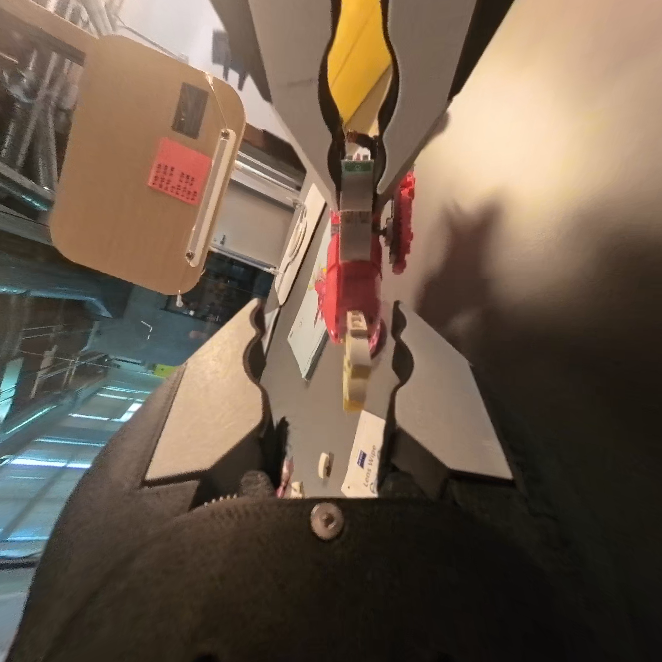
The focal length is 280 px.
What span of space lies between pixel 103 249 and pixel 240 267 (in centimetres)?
435.1

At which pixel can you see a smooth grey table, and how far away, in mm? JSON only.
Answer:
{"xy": [519, 179], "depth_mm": 136}

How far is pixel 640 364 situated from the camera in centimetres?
8.2

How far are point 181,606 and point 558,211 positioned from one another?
16.5 centimetres

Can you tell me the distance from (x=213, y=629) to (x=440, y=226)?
0.20 meters

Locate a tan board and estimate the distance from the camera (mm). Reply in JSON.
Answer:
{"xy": [143, 161], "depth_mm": 436}

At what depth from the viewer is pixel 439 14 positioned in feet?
0.27

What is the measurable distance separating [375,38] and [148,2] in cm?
590.8

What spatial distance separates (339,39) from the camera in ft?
1.07

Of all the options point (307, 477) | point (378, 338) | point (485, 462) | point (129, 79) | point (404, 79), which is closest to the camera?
point (485, 462)

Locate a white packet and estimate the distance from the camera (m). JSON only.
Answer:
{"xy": [365, 455], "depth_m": 0.178}

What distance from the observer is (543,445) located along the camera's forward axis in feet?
0.32

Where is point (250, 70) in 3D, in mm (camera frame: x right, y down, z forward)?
(-28, -91, 97)

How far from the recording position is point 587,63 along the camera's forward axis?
0.12m

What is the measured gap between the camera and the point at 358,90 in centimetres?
39.5

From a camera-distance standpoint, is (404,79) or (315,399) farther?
(315,399)

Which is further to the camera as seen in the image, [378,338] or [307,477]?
[307,477]

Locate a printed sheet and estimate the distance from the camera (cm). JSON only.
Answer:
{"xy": [308, 337], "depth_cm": 33.6}

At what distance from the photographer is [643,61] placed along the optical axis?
102 mm

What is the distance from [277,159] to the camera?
2726 mm

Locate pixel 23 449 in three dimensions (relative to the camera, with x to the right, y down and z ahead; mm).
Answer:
(-4912, 1889, 4443)
